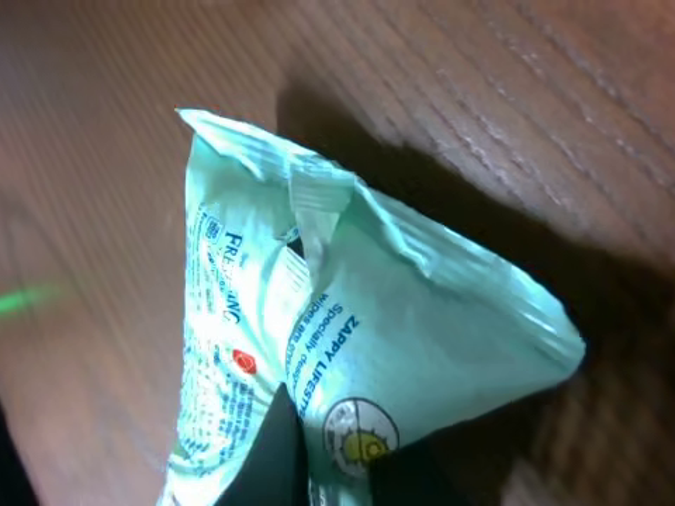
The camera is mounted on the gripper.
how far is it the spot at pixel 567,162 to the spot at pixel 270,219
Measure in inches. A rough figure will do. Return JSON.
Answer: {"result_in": 2}
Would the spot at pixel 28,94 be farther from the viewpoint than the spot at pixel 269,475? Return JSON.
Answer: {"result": true}
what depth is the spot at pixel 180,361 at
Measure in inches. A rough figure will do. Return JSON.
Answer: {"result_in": 6}
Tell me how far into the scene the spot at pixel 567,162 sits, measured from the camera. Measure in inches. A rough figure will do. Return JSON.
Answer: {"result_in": 3}
